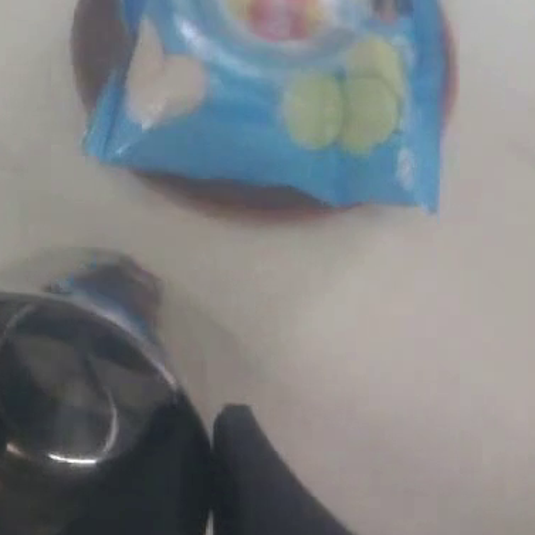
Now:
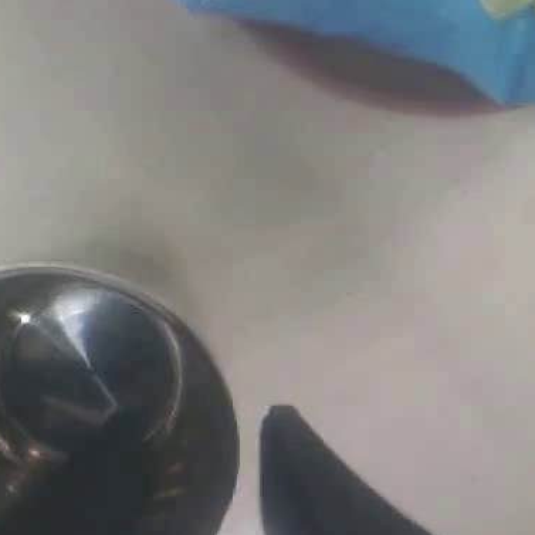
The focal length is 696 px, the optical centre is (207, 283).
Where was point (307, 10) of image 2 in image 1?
[185, 161]
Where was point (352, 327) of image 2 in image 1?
[278, 394]
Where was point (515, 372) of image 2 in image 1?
[415, 412]
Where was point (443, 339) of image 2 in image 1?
[351, 393]
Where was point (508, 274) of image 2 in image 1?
[388, 335]
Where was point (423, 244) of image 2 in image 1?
[318, 322]
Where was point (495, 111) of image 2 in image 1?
[347, 221]
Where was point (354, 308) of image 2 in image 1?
[276, 379]
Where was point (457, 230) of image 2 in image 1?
[341, 308]
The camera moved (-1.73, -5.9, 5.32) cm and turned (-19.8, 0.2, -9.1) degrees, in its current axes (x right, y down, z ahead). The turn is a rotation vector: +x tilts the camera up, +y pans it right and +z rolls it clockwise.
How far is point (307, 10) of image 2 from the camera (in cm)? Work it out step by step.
Same point in image 1: (185, 161)
Lens distortion: small
With the camera's turn undone = (185, 161) rotated by (19.8, -0.2, 9.1) degrees = (223, -116)
Parallax in y = -116 − 10 = -126 px
Pixels from centre = -116 − 283 = -399 px
Depth = (focal length × move down − pixels from centre × move ahead) / parallax = (696 × (-5.9) − (-399) × 5.32) / (-126) = (-4106.4 − (-2122.68)) / (-126) = -1983.72 / (-126) = 15.7 cm
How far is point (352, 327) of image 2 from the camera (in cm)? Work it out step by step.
Same point in image 1: (278, 394)
Lens distortion: small
With the camera's turn undone = (278, 394) rotated by (19.8, -0.2, 9.1) degrees = (276, 162)
Parallax in y = 162 − 327 = -165 px
Pixels from centre = 162 − 283 = -121 px
Depth = (focal length × move down − pixels from centre × move ahead) / parallax = (696 × (-5.9) − (-121) × 5.32) / (-165) = (-4106.4 − (-643.72)) / (-165) = -3462.68 / (-165) = 21.0 cm
